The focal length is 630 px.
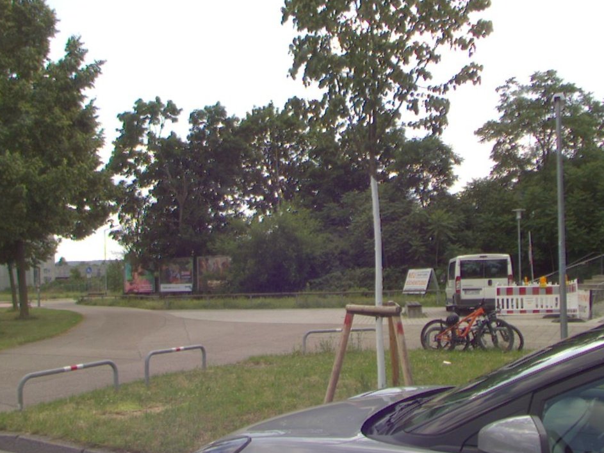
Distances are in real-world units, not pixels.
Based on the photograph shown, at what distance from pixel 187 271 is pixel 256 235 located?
943cm

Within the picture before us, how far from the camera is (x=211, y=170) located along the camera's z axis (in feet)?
172

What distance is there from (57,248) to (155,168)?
22147 mm

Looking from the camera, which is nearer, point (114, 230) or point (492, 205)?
point (492, 205)

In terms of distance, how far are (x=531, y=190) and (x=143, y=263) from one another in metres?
30.8

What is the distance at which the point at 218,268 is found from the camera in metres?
49.2

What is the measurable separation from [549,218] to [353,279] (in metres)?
13.5

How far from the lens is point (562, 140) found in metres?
11.4

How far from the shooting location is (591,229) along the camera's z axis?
42.9m

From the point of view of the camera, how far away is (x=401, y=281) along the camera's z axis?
43.0 metres

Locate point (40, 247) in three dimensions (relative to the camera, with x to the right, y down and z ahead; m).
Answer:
(-13.36, 1.05, 31.69)

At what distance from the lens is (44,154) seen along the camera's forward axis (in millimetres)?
20238

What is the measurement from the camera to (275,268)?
46160 millimetres

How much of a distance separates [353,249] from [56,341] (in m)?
31.1

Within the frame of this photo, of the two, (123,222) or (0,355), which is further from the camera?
(123,222)

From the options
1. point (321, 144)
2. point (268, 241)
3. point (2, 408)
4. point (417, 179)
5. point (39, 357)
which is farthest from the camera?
point (417, 179)

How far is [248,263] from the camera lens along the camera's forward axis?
43.0 metres

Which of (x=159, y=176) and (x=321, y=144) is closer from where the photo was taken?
(x=321, y=144)

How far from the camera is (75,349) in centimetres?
1438

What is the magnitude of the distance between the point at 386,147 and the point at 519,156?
49.1 meters

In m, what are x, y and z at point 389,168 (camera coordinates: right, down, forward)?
(6.64, -4.17, 48.78)

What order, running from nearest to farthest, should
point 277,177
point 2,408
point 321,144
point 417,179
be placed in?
1. point 321,144
2. point 2,408
3. point 417,179
4. point 277,177

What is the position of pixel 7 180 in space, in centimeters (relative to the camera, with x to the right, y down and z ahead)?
(-794, -119, 1689)
